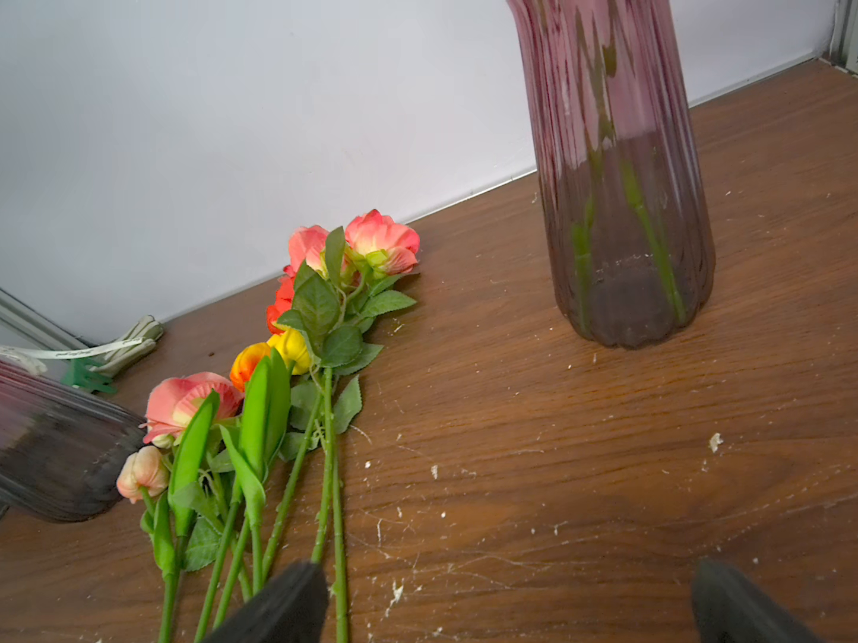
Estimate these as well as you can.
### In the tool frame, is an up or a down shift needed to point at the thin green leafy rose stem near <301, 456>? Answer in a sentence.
In the gripper's frame, the vertical direction toward the thin green leafy rose stem near <301, 456> is down.

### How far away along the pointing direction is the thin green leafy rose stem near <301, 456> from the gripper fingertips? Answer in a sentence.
Along the gripper's pointing direction, the thin green leafy rose stem near <301, 456> lies ahead of the fingertips by 0.185 meters.

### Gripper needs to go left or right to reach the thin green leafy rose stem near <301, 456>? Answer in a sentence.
The thin green leafy rose stem near <301, 456> lies to the gripper's left.

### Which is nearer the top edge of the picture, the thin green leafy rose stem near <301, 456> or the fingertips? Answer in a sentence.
The thin green leafy rose stem near <301, 456> is closer to the top edge than the fingertips.

